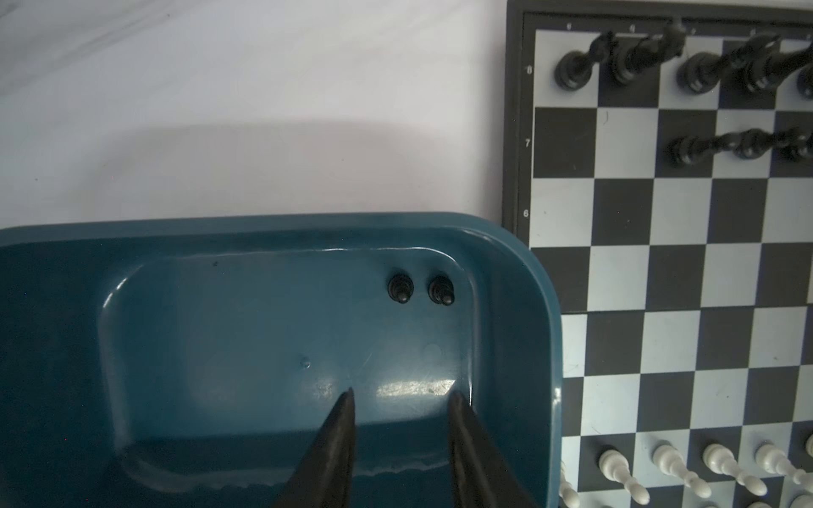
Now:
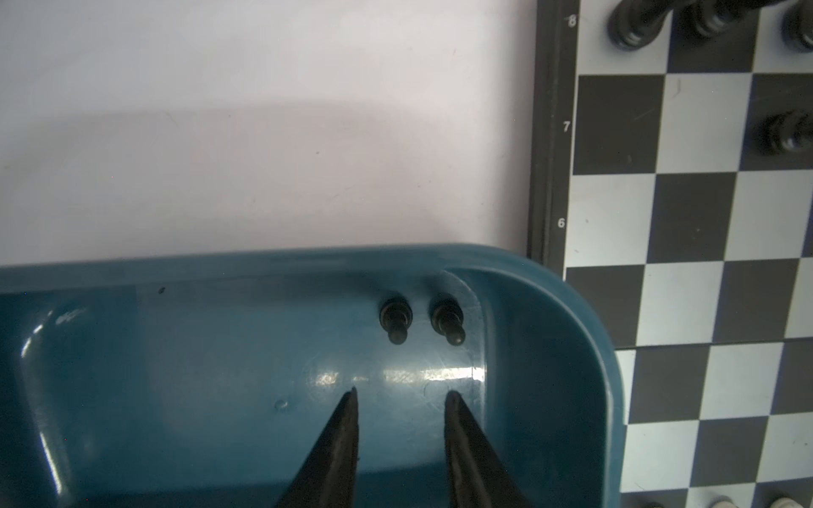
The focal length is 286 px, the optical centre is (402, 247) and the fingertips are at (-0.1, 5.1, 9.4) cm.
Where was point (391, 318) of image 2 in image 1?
[397, 286]
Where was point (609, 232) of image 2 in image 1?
[562, 221]
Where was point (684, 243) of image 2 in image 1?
[618, 230]
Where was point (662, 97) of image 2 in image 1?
[596, 124]
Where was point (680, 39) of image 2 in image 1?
[606, 84]
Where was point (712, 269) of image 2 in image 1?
[640, 251]
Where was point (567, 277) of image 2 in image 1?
[531, 250]
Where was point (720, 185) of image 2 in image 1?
[642, 188]
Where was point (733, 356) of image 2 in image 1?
[663, 321]
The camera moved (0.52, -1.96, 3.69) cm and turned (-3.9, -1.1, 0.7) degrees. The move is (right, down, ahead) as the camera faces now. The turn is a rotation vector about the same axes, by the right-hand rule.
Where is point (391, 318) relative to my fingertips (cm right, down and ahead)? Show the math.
In image 1: (397, 286)
Lens distortion: small
Without the rotation = (397, 286) rotated by (3.9, 1.1, -0.7) degrees = (403, 266)
Parallax in y = 266 - 318 = -52 px
Pixels from centre = 266 - 247 = 19 px
Depth = (focal length * move down - pixels from centre * move ahead) / parallax = (286 * (-1.96) - 19 * 3.69) / (-52) = (-560.56 - 70.11) / (-52) = -630.67 / (-52) = 12.1 cm
Right of the camera: about -0.5 cm
Down from the camera: about 2.8 cm
From the fingertips = (right, down, depth) - fingertips = (-0.5, 2.8, 12.1) - (-0.1, 5.1, 9.4) = (-0.4, -2.3, 2.7) cm
Between the fingers? no
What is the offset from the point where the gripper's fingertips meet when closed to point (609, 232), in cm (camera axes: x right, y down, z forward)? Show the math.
In image 1: (562, 221)
Lens distortion: small
Without the rotation = (562, 221) rotated by (3.9, 1.1, -0.7) degrees = (570, 199)
Parallax in x = 570 - 609 = -39 px
Pixels from centre = 570 - 402 = 168 px
Depth = (focal length * move right - pixels from centre * move ahead) / parallax = (286 * 0.52 - 168 * 3.69) / (-39) = (148.72 - 619.92) / (-39) = -471.2 / (-39) = 12.1 cm
Right of the camera = (x - centre x) * depth / focal length = (609 - 402) * 12.1 / 286 = 8.8 cm
Down from the camera = (y - centre y) * depth / focal length = (232 - 247) * 12.1 / 286 = -0.6 cm
From the fingertips = (right, down, depth) - fingertips = (8.8, -0.6, 12.1) - (-0.1, 5.1, 9.4) = (8.9, -5.7, 2.7) cm
Between the fingers? no
